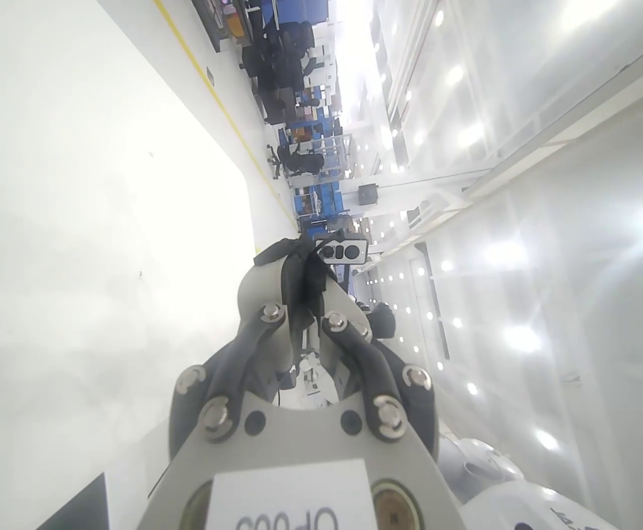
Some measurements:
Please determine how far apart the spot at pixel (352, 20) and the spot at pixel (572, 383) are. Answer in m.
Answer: ~8.31 m
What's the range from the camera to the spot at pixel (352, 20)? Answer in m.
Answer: ~5.27 m
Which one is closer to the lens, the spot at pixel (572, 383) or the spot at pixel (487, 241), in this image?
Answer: the spot at pixel (572, 383)
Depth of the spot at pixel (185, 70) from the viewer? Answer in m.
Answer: ~1.85 m
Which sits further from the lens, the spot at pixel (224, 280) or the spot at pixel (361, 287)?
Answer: the spot at pixel (361, 287)
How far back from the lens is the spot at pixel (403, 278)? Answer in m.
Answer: ~7.61 m
